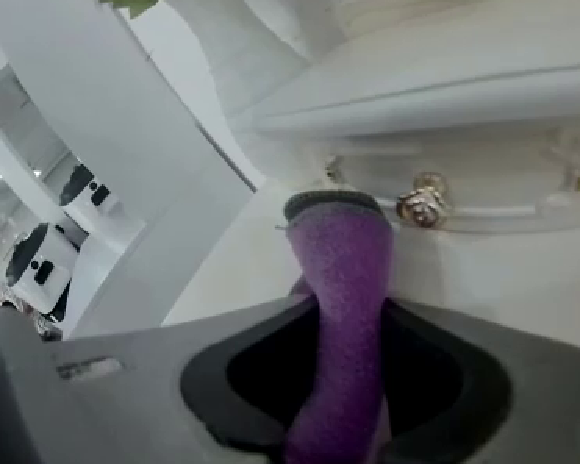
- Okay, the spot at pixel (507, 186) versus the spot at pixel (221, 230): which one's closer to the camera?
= spot at pixel (507, 186)
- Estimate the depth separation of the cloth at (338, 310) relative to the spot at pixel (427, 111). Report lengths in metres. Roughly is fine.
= 0.05
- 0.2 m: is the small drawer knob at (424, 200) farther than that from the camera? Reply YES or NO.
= NO
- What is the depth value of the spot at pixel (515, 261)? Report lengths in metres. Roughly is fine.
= 0.08
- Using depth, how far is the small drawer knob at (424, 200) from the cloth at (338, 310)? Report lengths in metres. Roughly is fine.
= 0.06
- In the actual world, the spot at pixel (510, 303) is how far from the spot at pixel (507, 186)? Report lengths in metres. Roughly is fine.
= 0.05
